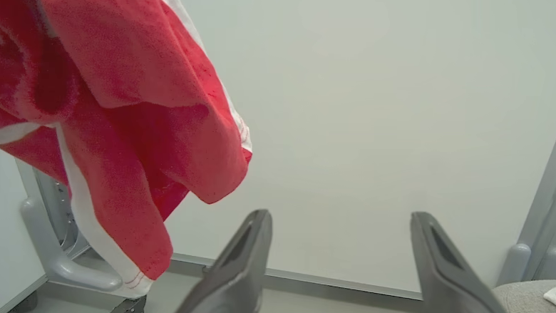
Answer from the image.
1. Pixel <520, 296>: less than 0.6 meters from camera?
Yes.
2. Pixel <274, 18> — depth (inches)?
Around 23.2 inches.
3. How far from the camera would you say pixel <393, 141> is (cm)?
60.2 centimeters, roughly.
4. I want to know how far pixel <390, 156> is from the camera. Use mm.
It's about 611 millimeters away.
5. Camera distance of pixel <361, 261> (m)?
Its depth is about 0.700 meters.
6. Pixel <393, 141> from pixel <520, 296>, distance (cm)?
roughly 32.3 centimeters
